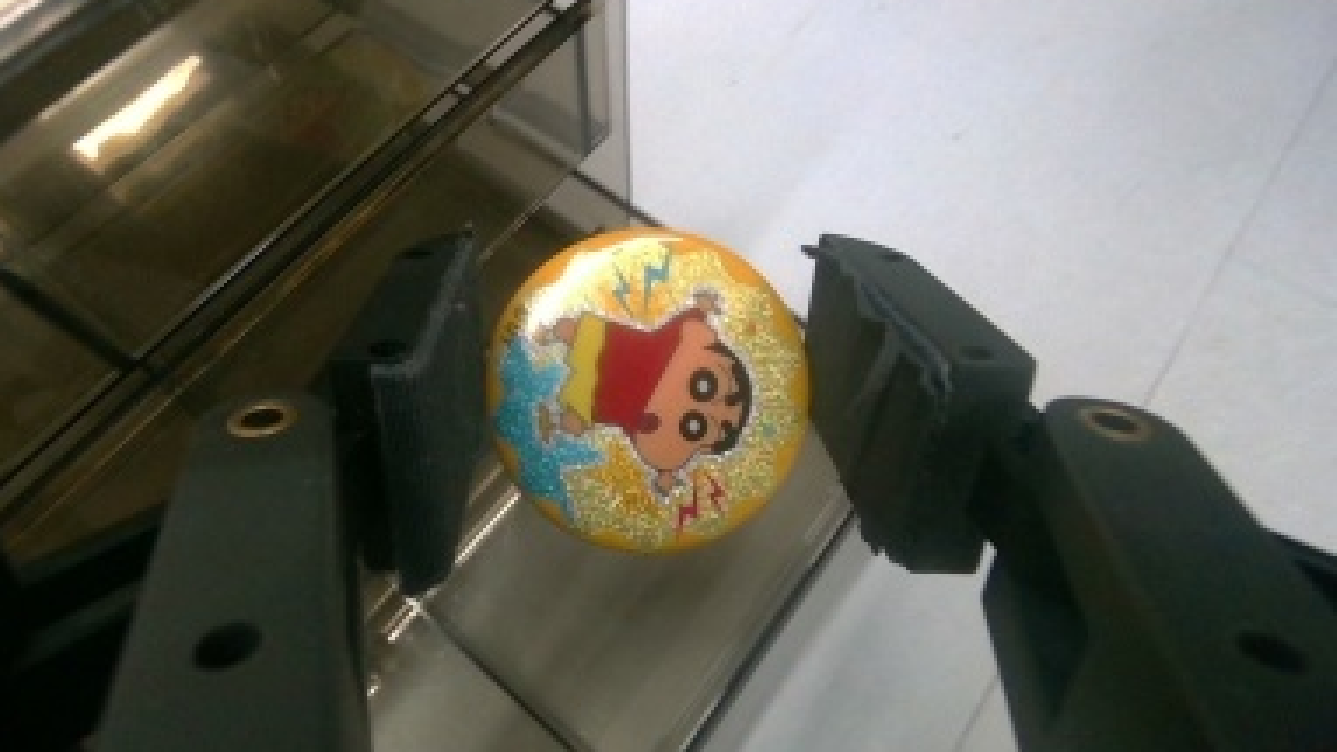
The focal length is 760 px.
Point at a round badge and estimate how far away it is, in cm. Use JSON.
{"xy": [649, 393], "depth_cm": 9.6}
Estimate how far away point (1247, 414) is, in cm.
14.7
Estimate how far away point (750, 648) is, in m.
0.131
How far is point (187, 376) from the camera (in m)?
0.083
